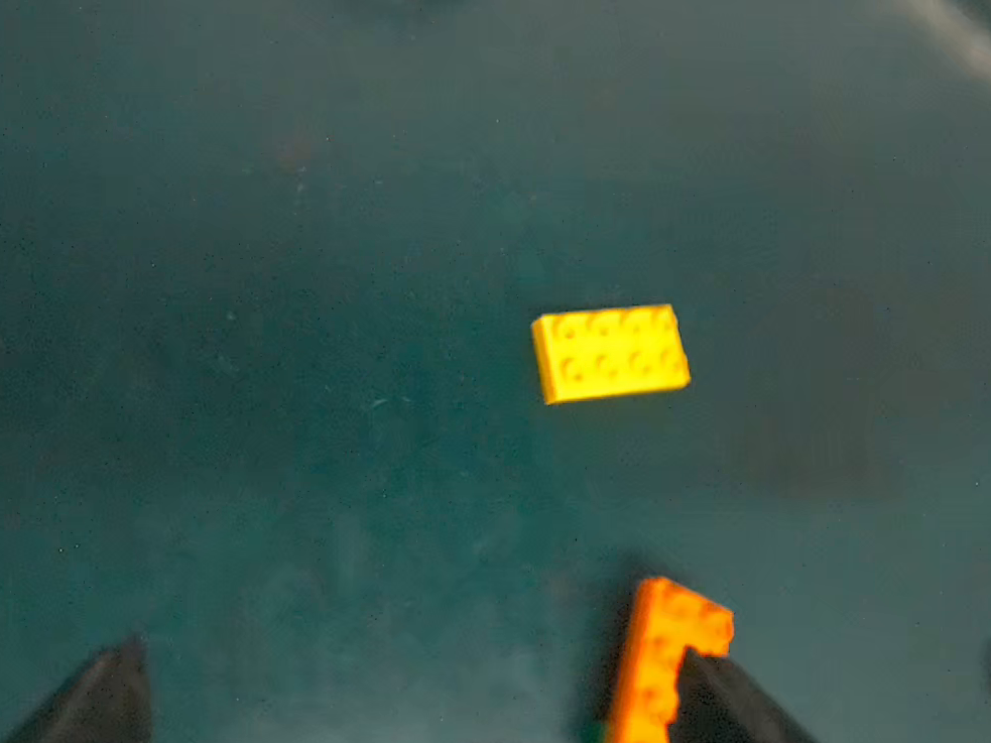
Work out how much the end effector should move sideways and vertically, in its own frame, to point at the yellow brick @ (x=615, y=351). 8.4 cm to the right; 5.4 cm down.
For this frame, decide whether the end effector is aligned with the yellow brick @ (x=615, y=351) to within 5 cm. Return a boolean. False
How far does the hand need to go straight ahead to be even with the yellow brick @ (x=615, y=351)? Approximately 18.8 cm.
